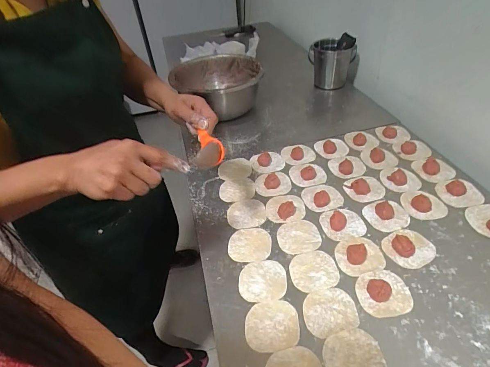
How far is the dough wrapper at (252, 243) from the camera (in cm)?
59.8
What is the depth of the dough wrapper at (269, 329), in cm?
47.6
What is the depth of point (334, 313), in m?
0.48
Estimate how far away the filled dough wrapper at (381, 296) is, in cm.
49.3
